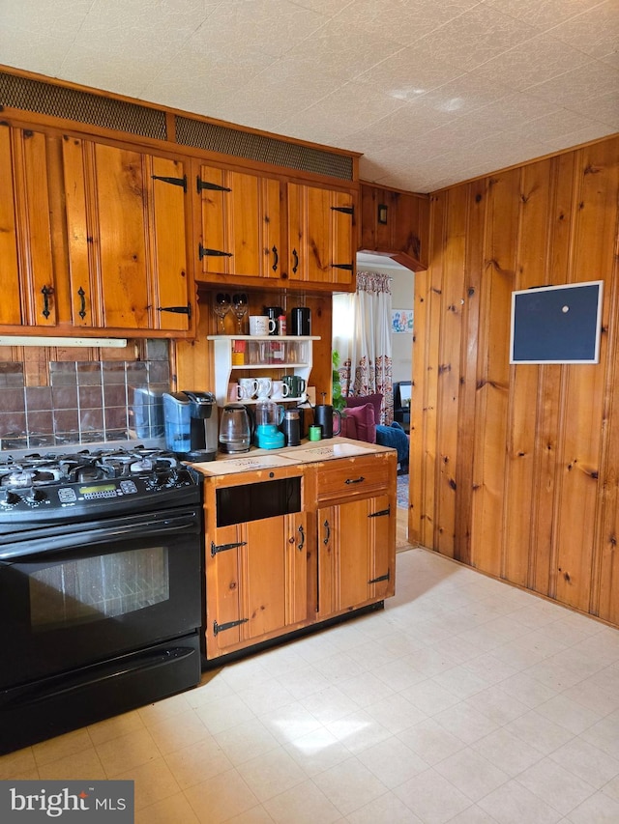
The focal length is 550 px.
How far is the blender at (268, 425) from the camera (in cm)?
298.2
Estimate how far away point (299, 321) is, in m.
3.082
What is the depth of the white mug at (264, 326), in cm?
292.6
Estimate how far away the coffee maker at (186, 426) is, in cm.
257.8
